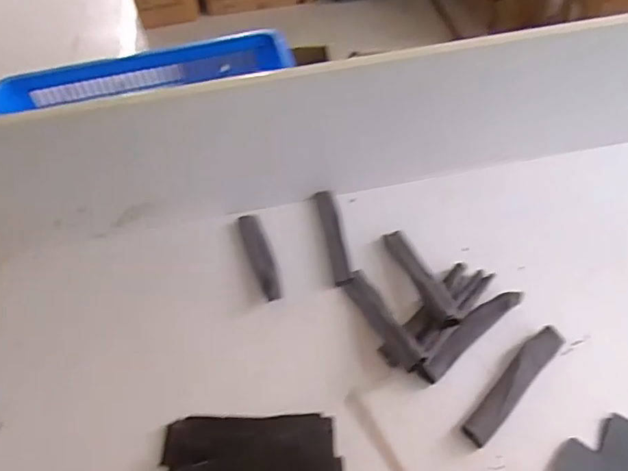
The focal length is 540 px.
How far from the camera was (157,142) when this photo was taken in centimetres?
91.5

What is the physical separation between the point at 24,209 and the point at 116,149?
0.542ft

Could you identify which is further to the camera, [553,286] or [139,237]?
[139,237]

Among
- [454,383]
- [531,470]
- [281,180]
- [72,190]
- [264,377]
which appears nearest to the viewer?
[531,470]

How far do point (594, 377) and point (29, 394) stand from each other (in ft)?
2.501

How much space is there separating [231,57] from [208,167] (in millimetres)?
399

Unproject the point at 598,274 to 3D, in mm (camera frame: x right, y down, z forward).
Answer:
(427, 59, 790)

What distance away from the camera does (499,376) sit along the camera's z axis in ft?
2.275

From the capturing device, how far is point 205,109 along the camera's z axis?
937 mm

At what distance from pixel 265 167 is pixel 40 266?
39.9 centimetres

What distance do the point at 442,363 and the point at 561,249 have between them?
11.58 inches

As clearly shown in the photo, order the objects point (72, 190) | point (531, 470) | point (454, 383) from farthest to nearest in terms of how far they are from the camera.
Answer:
point (72, 190), point (454, 383), point (531, 470)

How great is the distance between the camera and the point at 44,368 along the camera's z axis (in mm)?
777

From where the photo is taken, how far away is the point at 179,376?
0.795 m

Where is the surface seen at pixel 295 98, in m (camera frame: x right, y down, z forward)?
(-0.033, -0.251, 0.986)

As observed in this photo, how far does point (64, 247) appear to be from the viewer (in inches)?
33.82

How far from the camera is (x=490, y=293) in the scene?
77.2cm

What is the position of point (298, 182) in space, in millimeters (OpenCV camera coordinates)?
(-29, -99, 1003)

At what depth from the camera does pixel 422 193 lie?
958mm

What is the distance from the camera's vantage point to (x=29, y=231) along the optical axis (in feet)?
2.768

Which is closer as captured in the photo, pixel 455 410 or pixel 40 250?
pixel 455 410

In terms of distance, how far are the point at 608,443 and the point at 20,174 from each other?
89.5 centimetres
